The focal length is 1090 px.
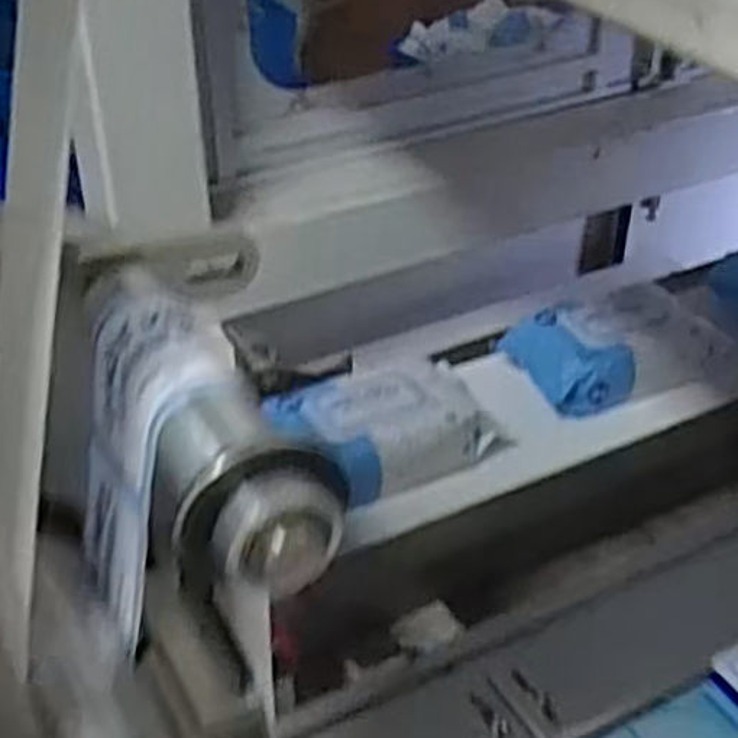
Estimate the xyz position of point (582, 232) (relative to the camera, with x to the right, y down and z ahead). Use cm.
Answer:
(29.1, -18.5, 149.9)

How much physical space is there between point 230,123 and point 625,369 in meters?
0.48

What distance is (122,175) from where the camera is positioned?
976 mm

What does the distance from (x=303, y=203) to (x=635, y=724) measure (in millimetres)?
703

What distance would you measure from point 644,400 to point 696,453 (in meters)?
0.15

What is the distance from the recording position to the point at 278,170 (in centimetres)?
116.0

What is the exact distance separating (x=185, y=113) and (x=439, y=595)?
19.09 inches

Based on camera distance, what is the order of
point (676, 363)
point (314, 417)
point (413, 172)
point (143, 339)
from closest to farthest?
point (143, 339)
point (314, 417)
point (676, 363)
point (413, 172)

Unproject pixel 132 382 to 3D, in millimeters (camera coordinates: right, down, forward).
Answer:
(-63, 4, 291)

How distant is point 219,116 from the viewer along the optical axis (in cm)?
110.3

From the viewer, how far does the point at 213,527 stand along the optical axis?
251 millimetres

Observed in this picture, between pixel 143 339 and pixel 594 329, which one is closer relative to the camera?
pixel 143 339

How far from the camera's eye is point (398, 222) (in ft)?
4.05

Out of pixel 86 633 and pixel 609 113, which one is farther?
pixel 609 113

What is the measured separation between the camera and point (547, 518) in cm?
100.4

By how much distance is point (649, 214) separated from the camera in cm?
147.3

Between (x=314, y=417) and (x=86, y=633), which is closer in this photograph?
(x=86, y=633)

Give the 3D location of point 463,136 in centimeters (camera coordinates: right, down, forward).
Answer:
(10.5, -25.5, 122.1)

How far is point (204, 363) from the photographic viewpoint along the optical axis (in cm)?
28.9

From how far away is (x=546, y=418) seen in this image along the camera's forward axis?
92.2 centimetres

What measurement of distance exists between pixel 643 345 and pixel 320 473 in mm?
720

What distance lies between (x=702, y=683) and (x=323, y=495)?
1.584 feet

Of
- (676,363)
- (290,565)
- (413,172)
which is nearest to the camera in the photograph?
(290,565)
